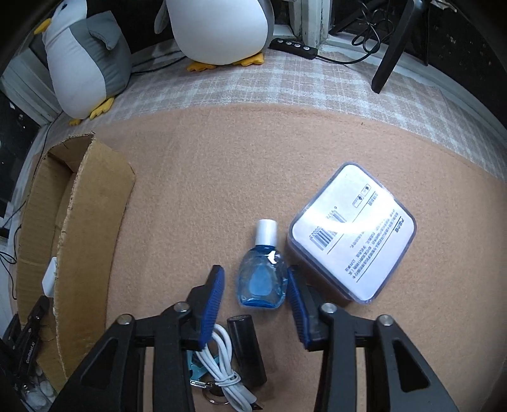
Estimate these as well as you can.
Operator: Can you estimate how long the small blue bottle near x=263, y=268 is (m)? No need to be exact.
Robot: Around 0.05 m long.
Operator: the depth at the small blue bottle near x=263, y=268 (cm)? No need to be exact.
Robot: The depth is 11 cm.
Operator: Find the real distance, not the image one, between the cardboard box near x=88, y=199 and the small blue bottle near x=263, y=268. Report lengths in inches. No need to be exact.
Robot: Somewhere around 5 in.
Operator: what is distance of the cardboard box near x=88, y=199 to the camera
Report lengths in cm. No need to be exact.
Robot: It's 10 cm away.
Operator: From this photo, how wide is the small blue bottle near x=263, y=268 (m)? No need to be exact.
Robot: 0.03 m
